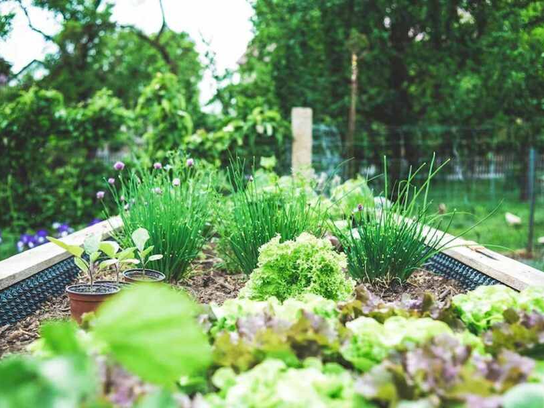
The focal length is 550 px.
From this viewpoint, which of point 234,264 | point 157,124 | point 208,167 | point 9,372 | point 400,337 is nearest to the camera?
point 9,372

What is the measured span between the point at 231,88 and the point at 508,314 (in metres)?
6.08

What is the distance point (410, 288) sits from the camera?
105 inches

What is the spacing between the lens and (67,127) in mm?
5820

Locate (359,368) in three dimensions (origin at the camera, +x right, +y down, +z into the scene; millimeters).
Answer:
(230, 429, 1440)

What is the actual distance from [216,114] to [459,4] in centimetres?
479

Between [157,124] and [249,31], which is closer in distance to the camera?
[157,124]

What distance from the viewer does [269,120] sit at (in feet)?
18.8

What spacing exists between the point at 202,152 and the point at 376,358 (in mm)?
4231

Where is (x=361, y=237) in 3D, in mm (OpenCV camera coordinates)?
(422, 159, 2588)

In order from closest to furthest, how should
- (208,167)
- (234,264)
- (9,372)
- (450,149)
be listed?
1. (9,372)
2. (234,264)
3. (208,167)
4. (450,149)

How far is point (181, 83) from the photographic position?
8.25 meters

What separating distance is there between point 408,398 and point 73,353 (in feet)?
2.37

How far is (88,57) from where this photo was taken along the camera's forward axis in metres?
13.2

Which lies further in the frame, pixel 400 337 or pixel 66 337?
pixel 400 337

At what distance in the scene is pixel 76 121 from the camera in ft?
19.1

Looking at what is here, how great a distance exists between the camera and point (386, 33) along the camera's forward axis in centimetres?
885

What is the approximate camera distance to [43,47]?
10.2 metres

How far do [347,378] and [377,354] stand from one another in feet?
0.57

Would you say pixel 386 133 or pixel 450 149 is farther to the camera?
pixel 450 149

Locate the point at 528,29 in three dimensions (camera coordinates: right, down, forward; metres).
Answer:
(4.38, -2.98, 9.45)

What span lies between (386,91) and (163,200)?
24.9ft

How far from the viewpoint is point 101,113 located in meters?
5.85
